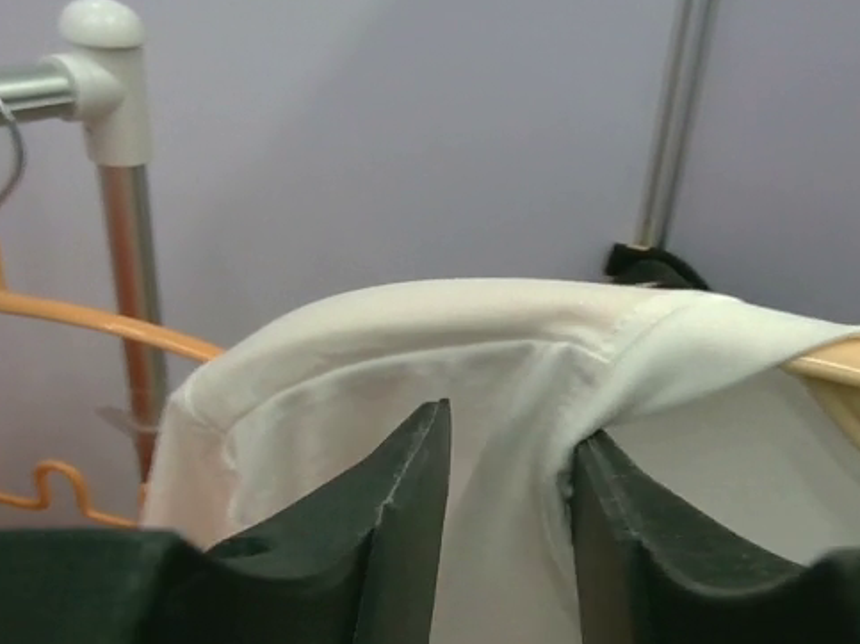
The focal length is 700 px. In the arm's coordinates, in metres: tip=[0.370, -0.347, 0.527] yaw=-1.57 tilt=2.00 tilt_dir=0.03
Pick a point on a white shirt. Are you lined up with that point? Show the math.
White shirt: pixel (542, 363)
Spot straight below the gripper: (506, 441)
Error right in the picture ≈ 0.006 m
Error up in the picture ≈ 0.000 m
Picture right, in the arm's axes = (cos(yaw), sin(yaw)) = (cos(-1.57), sin(-1.57)) = (0.001, -1.000)
Picture up, in the arm's axes = (-sin(yaw), cos(yaw)) = (1.000, 0.001)
Move = error right × picture right + error up × picture up = 0.006 × (0.001, -1.000) + 0.000 × (1.000, 0.001) = (0.000, -0.006) m
Target = tip + move = (0.370, -0.347) + (0.000, -0.006) = (0.370, -0.353) m
Length of the move = √(0.000² + (-0.006)²) = 0.006 m
Lined up (within 0.02 m)? 0.006 < 0.02, so yes
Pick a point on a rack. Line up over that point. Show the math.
Rack: pixel (91, 84)
Spot straight below the gripper: (506, 441)
Error right in the picture ≈ -0.167 m
Error up in the picture ≈ 0.152 m
Picture right, in the arm's axes = (cos(yaw), sin(yaw)) = (cos(-1.57), sin(-1.57)) = (0.001, -1.000)
Picture up, in the arm's axes = (-sin(yaw), cos(yaw)) = (1.000, 0.001)
Move = error right × picture right + error up × picture up = -0.167 × (0.001, -1.000) + 0.152 × (1.000, 0.001) = (0.152, 0.167) m
Target = tip + move = (0.370, -0.347) + (0.152, 0.167) = (0.522, -0.180) m
Length of the move = √(0.152² + 0.167²) = 0.226 m
Lined up to begin with (within 0.02 m)? 0.226 ≥ 0.02, so no
